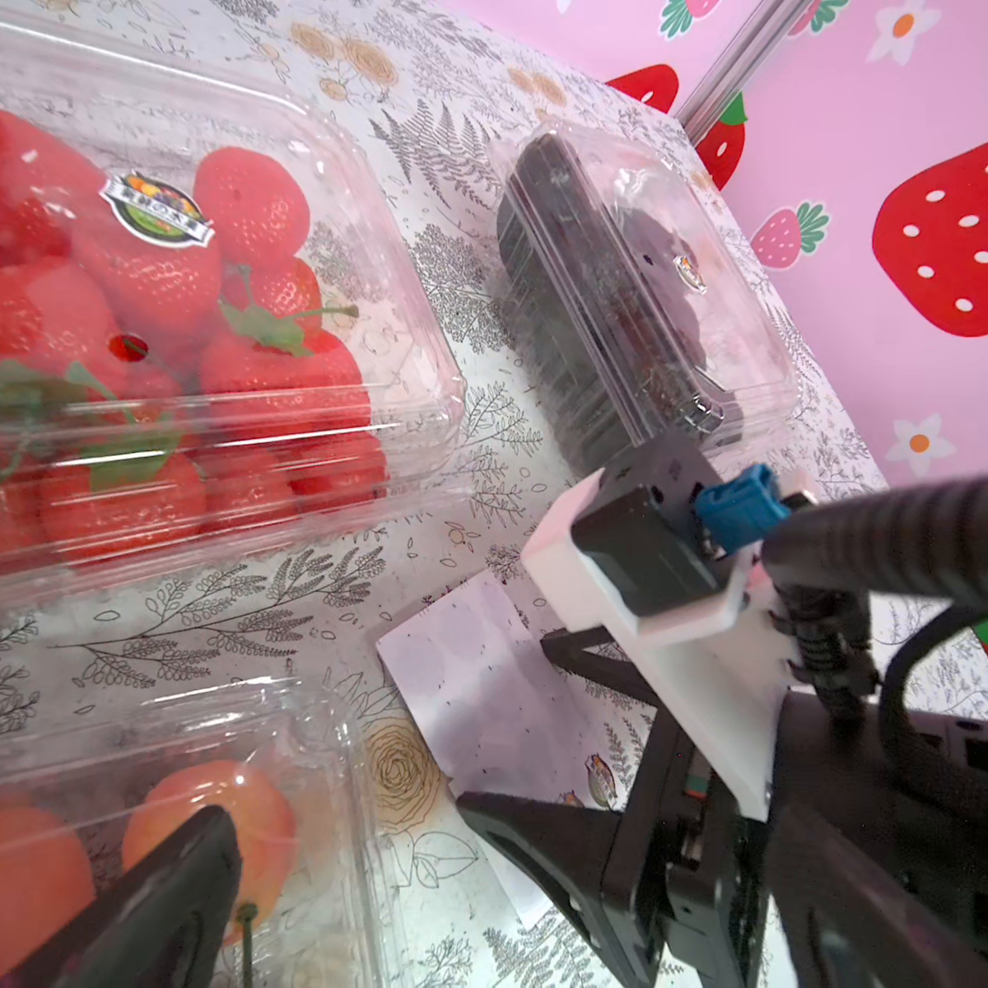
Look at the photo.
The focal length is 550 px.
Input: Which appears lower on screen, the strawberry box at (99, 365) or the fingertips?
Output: The fingertips.
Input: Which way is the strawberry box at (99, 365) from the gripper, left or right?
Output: Left.
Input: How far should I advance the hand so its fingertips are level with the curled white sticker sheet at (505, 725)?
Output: 10.6 cm.
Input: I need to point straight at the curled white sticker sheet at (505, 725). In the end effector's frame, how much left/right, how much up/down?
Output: 0.2 cm left, 9.1 cm down.
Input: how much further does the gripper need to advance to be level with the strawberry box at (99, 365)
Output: 8.3 cm.
